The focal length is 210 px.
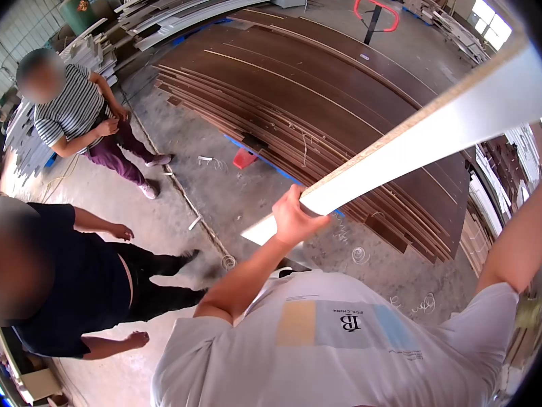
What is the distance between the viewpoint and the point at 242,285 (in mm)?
418

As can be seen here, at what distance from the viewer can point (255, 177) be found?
1.662m

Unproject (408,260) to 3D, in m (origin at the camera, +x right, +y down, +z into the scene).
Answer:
(1.258, 0.507, 1.539)

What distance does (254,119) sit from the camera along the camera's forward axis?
89.8cm

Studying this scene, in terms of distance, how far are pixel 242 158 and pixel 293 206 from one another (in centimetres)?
126.1

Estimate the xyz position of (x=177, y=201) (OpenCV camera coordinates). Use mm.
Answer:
(-763, -20, 1582)

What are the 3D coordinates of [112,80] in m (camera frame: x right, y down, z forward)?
(-1.772, -1.423, 1.532)

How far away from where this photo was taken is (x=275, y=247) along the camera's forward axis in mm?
441

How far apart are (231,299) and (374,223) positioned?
74.2cm

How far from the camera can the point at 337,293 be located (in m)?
0.316

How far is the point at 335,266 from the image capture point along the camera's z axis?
1.500 meters

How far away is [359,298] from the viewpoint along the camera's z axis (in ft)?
0.969

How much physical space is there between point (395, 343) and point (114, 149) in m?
1.470

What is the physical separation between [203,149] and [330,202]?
1.622 metres

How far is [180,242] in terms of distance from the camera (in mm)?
1516

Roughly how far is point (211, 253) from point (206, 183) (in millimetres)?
571

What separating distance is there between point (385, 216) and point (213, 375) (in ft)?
3.019

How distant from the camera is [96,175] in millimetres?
1582
